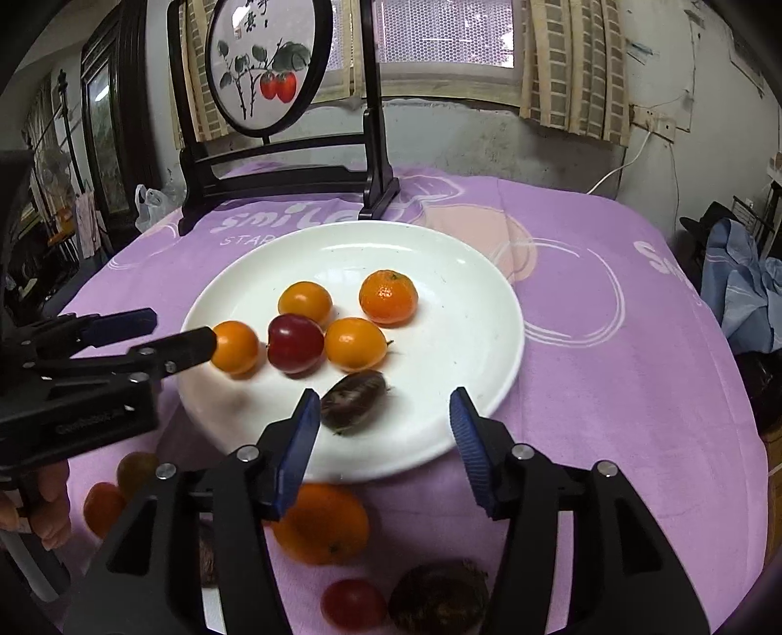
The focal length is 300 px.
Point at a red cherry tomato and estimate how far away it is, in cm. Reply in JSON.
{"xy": [294, 336], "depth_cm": 17.9}
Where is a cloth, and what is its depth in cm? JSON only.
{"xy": [628, 375], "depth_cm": 16.9}
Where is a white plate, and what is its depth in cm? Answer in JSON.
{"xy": [465, 331], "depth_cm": 21.9}
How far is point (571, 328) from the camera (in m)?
0.209
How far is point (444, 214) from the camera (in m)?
0.347
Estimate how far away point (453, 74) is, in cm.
67.9
